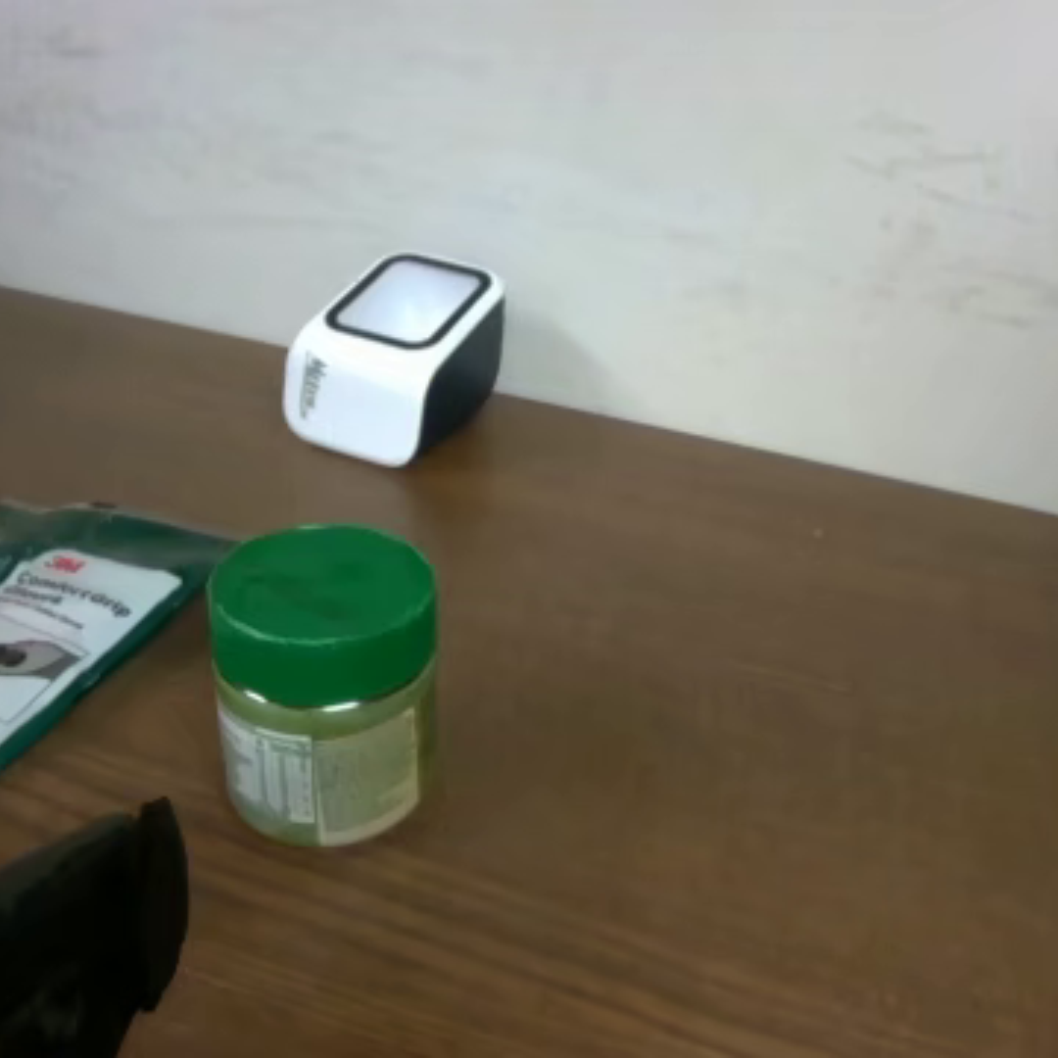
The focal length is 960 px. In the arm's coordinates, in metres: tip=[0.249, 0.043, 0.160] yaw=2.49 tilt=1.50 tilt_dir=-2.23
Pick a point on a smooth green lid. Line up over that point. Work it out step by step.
Smooth green lid: pixel (324, 592)
Spot straight below the gripper: below the picture
Error right in the picture: about -0.082 m
Error up in the picture: about 0.169 m
Picture right, in the arm's axes = (cos(yaw), sin(yaw)) = (cos(2.49), sin(2.49)) = (-0.795, 0.606)
Picture up, in the arm's axes = (-sin(yaw), cos(yaw)) = (-0.606, -0.795)
Move = error right * picture right + error up * picture up = -0.082 * (-0.795, 0.606) + 0.169 * (-0.606, -0.795) = (-0.037, -0.184) m
Goal = tip + move = (0.249, 0.043) + (-0.037, -0.184) = (0.212, -0.141) m
Length of the move = sqrt((-0.037)^2 + (-0.184)^2) = 0.188 m
Lined up before the move (within 0.02 m)? 0.188 >= 0.02, so no
